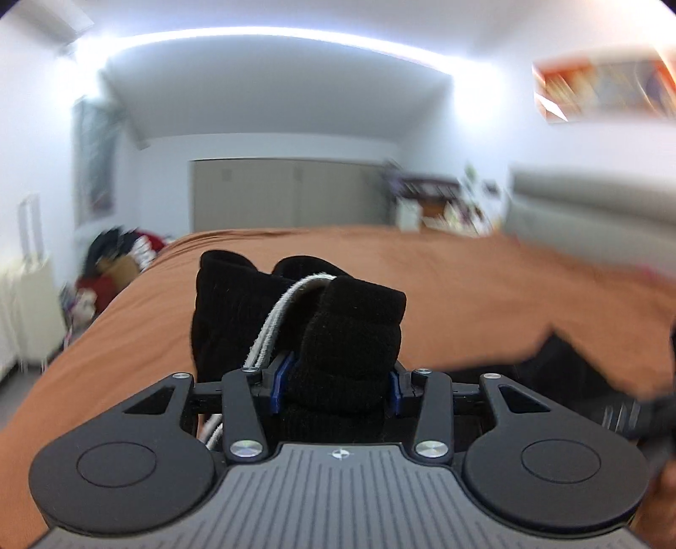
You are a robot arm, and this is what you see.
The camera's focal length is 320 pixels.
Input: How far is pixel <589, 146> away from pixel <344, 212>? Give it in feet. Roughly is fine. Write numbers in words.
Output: nine feet
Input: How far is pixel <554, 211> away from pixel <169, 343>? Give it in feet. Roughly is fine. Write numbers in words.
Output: six feet
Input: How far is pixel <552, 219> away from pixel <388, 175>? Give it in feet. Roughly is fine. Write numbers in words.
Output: six feet
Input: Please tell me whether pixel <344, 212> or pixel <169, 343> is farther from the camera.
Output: pixel <344, 212>
